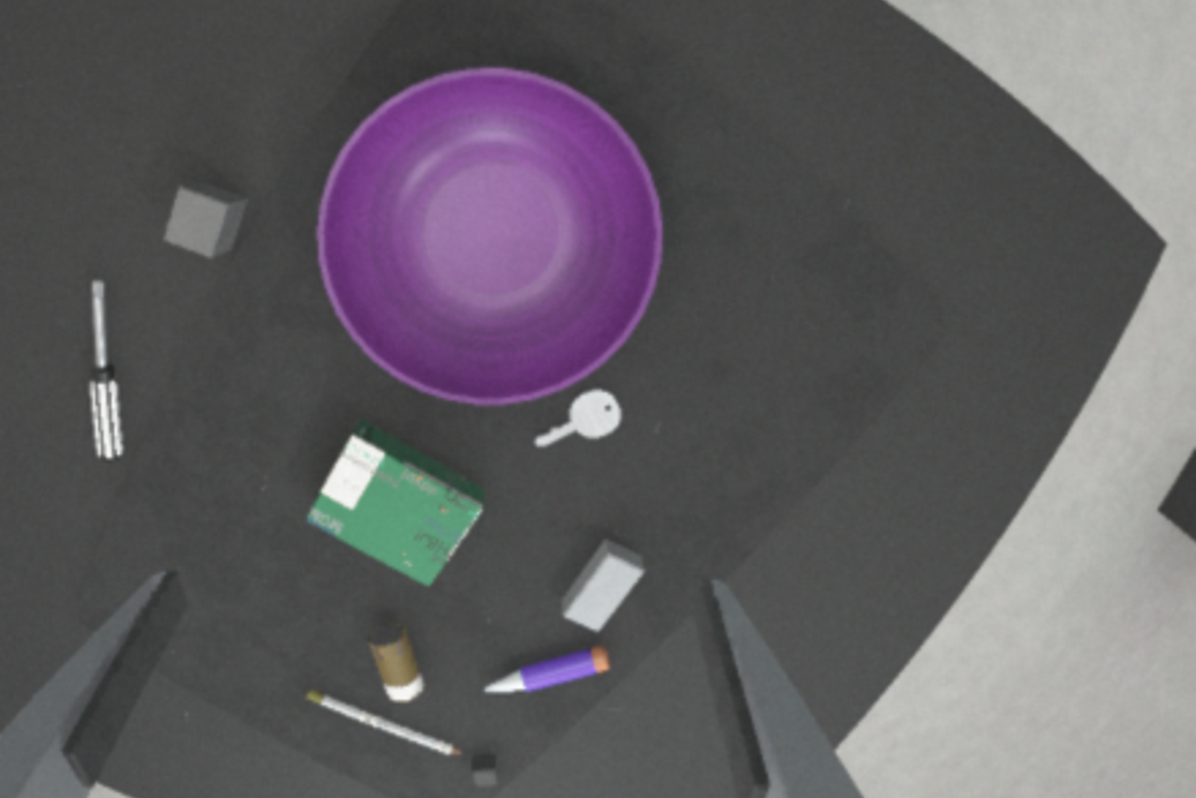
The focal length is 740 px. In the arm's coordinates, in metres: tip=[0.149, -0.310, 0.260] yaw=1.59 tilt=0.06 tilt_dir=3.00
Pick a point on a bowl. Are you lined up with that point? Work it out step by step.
Bowl: at (489, 235)
Where the gripper would land: (497, 267)
Gap right in the picture ≈ -0.005 m
Gap up in the picture ≈ 0.017 m
Picture right, in the arm's axes = (cos(yaw), sin(yaw)) = (cos(1.59), sin(1.59)) = (-0.019, 1.000)
Picture up, in the arm's axes = (-sin(yaw), cos(yaw)) = (-1.000, -0.019)
Move = gap right × picture right + gap up × picture up = -0.005 × (-0.019, 1.000) + 0.017 × (-1.000, -0.019) = (-0.017, -0.005) m
New position = tip + move = (0.149, -0.310) + (-0.017, -0.005) = (0.132, -0.315) m
Distance to move = √((-0.017)² + (-0.005)²) = 0.018 m
Lined up (within 0.02 m)? 0.018 < 0.02, so yes
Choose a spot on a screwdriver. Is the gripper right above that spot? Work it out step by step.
Screwdriver: at (104, 388)
Where the gripper would land: (497, 267)
Gap right in the picture ≈ -0.243 m
Gap up in the picture ≈ -0.058 m
Picture right, in the arm's axes = (cos(yaw), sin(yaw)) = (cos(1.59), sin(1.59)) = (-0.019, 1.000)
Picture up, in the arm's axes = (-sin(yaw), cos(yaw)) = (-1.000, -0.019)
Move = gap right × picture right + gap up × picture up = -0.243 × (-0.019, 1.000) + (-0.058) × (-1.000, -0.019) = (0.063, -0.242) m
New position = tip + move = (0.149, -0.310) + (0.063, -0.242) = (0.212, -0.552) m
Distance to move = √(0.063² + (-0.242)²) = 0.250 m
Lined up (within 0.02 m)? 0.250 ≥ 0.02, so no
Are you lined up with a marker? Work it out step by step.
Marker: at (557, 671)
Where the gripper would land: (497, 267)
Gap right in the picture ≈ 0.034 m
Gap up in the picture ≈ -0.265 m
Picture right, in the arm's axes = (cos(yaw), sin(yaw)) = (cos(1.59), sin(1.59)) = (-0.019, 1.000)
Picture up, in the arm's axes = (-sin(yaw), cos(yaw)) = (-1.000, -0.019)
Move = gap right × picture right + gap up × picture up = 0.034 × (-0.019, 1.000) + (-0.265) × (-1.000, -0.019) = (0.264, 0.039) m
New position = tip + move = (0.149, -0.310) + (0.264, 0.039) = (0.413, -0.271) m
Distance to move = √(0.264² + 0.039²) = 0.267 m
Lined up (within 0.02 m)? 0.267 ≥ 0.02, so no
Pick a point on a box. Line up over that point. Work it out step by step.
Box: at (396, 505)
Where the gripper would land: (497, 267)
Gap right in the picture ≈ -0.061 m
Gap up in the picture ≈ -0.132 m
Picture right, in the arm's axes = (cos(yaw), sin(yaw)) = (cos(1.59), sin(1.59)) = (-0.019, 1.000)
Picture up, in the arm's axes = (-sin(yaw), cos(yaw)) = (-1.000, -0.019)
Move = gap right × picture right + gap up × picture up = -0.061 × (-0.019, 1.000) + (-0.132) × (-1.000, -0.019) = (0.133, -0.058) m
New position = tip + move = (0.149, -0.310) + (0.133, -0.058) = (0.282, -0.368) m
Distance to move = √(0.133² + (-0.058)²) = 0.145 m
Already lined up (within 0.02 m)? 0.145 ≥ 0.02, so no
